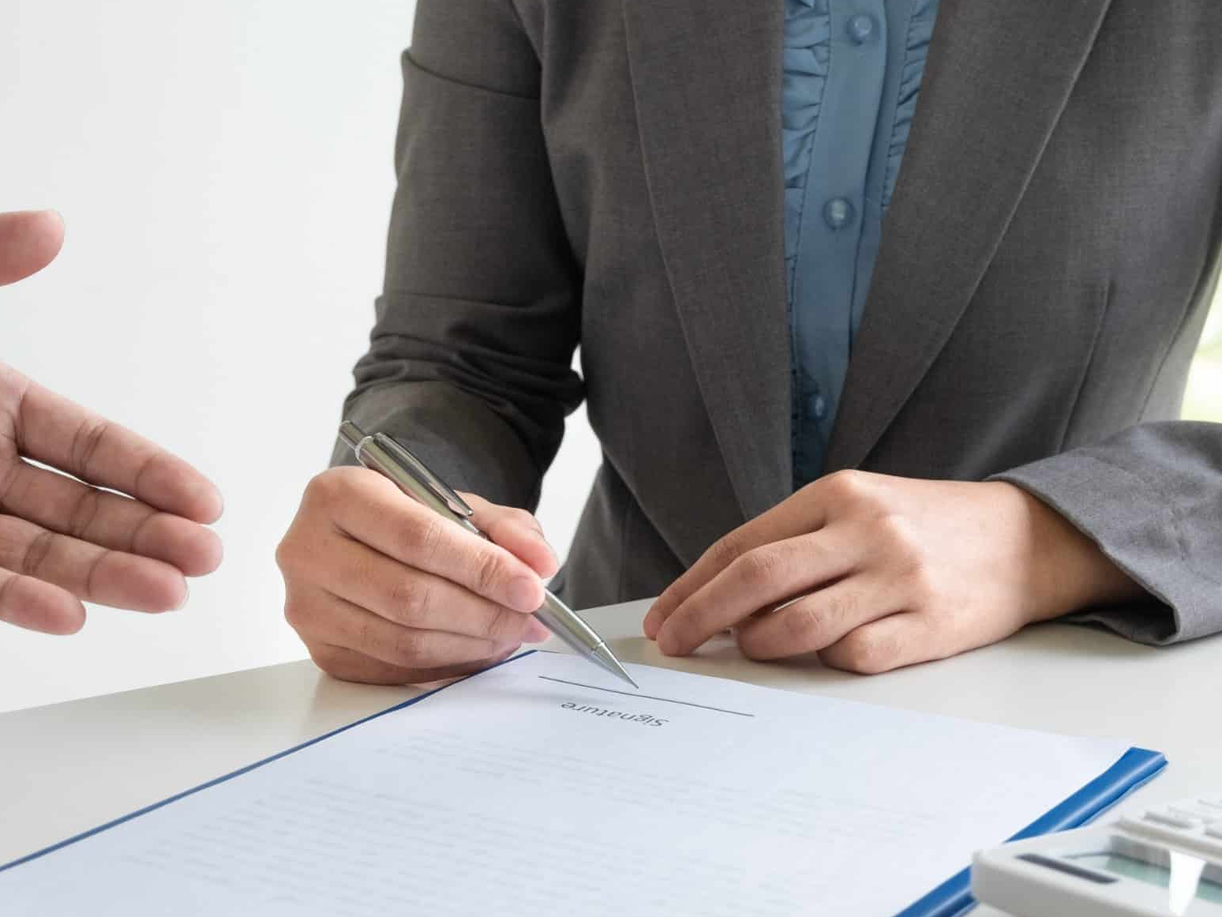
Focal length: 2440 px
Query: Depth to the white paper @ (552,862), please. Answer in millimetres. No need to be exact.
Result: 685
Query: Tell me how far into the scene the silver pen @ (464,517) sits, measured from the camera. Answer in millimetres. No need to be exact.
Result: 907
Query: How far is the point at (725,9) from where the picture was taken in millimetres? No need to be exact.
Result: 1108
